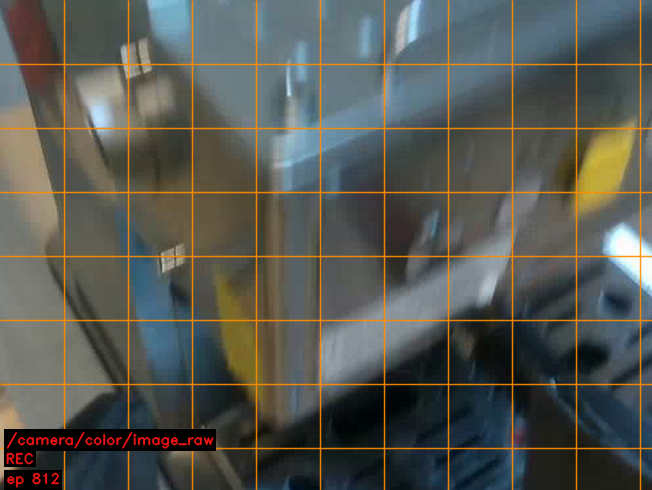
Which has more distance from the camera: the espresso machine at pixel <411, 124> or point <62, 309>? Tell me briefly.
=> That would be point <62, 309>.
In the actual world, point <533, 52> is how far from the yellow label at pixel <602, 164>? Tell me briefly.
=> Approximately 57 mm.
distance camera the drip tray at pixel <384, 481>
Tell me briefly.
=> Approximately 397 mm.
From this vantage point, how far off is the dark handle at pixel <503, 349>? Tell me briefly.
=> The dark handle at pixel <503, 349> sits about 450 mm away.
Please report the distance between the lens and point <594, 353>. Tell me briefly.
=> It's 458 mm away.
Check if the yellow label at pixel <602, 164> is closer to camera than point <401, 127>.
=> No.
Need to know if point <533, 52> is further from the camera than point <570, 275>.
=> No.
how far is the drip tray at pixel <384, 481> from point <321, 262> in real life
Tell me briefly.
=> Approximately 236 mm.
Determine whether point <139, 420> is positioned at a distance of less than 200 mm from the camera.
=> Yes.
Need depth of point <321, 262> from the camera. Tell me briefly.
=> 192 mm, roughly.
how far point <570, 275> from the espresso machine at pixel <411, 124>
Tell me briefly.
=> Looks like 340 mm.
